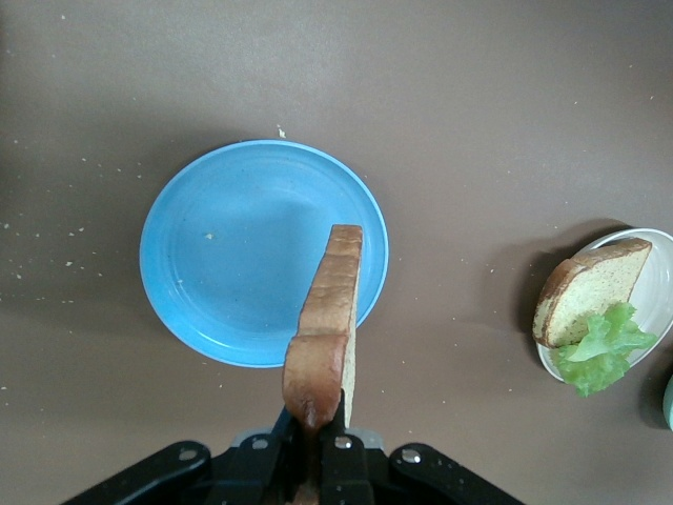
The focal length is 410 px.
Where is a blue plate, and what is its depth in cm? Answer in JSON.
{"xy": [237, 228], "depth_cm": 33.1}
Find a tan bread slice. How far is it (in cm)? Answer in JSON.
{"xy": [596, 279], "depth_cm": 40.2}
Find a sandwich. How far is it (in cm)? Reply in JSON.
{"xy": [583, 320], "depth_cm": 42.5}
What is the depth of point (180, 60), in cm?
28.3
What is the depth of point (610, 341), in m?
0.426
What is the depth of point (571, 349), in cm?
39.5
